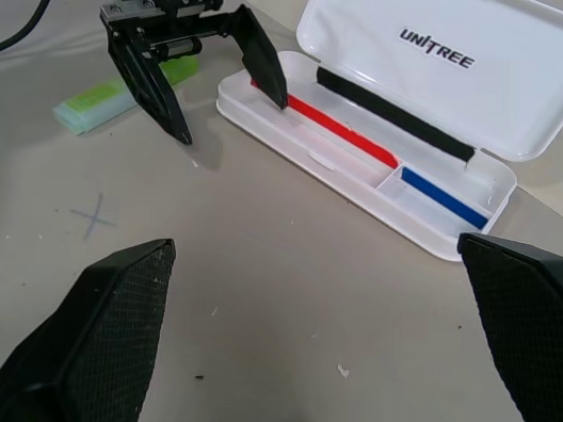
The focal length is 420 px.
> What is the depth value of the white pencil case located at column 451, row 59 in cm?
28.9 cm
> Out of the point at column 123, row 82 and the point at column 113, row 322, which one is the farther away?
The point at column 123, row 82
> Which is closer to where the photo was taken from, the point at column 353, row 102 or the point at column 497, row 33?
The point at column 497, row 33
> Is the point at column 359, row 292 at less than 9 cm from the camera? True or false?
False
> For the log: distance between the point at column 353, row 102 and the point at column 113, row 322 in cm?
32.2 cm
